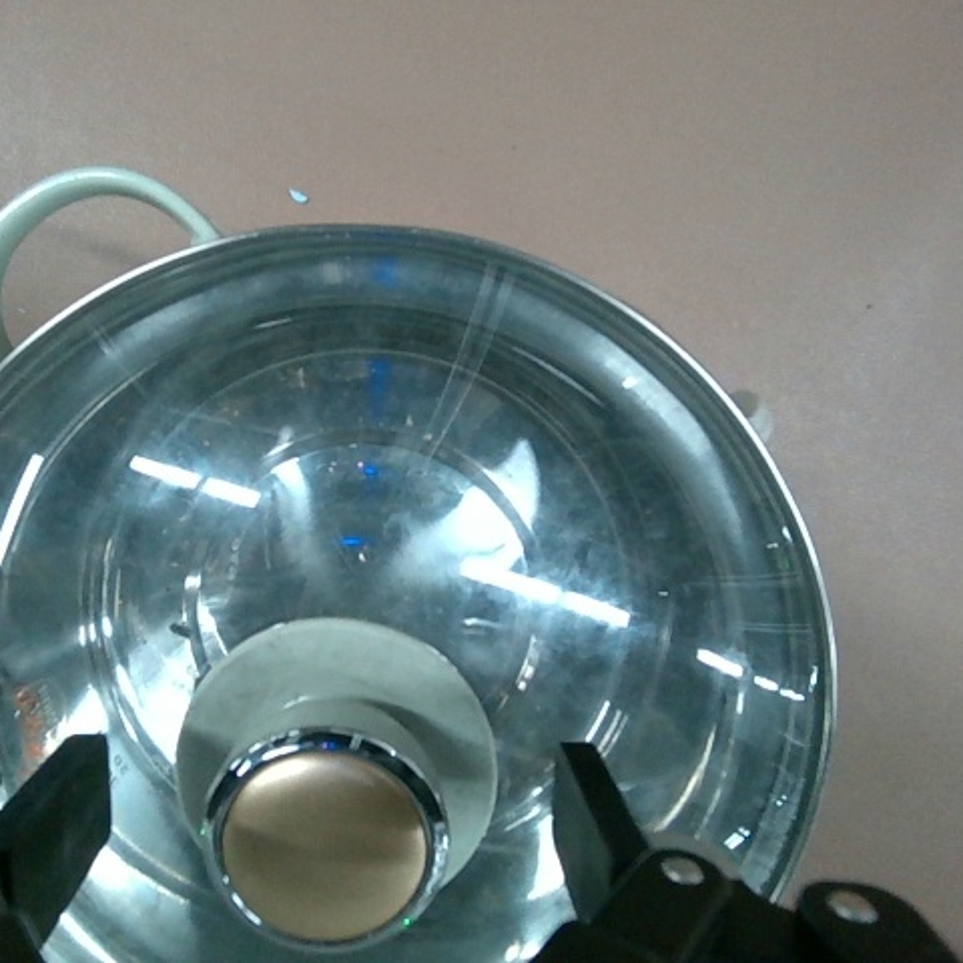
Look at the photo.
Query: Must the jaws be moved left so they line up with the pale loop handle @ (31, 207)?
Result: yep
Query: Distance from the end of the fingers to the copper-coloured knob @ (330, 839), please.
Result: 3 centimeters
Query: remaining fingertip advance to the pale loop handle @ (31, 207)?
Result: 4 centimeters
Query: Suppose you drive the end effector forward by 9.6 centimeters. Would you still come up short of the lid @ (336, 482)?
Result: nope
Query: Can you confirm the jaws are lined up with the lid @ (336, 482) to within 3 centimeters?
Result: nope
